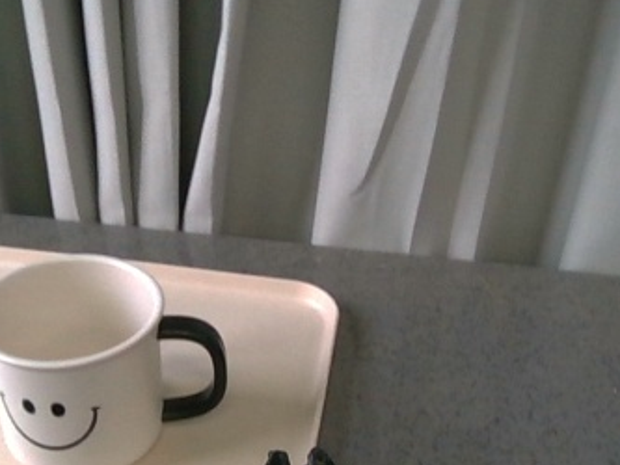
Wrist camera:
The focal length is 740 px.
(1) How much further from the lens than pixel (17, 408) is pixel (207, 410)?
Solution: 65 mm
(2) Tell me: pixel (308, 434) or pixel (99, 105), which is nearer the camera?
Solution: pixel (308, 434)
(3) Of pixel (296, 318) and pixel (134, 283), is the latter farther from the camera? True or false?
Solution: false
(4) What's the depth of pixel (516, 417) in this frame?
Solution: 441 mm
(5) Can you estimate how far pixel (134, 283) is from pixel (308, 434)?
Solution: 130 mm
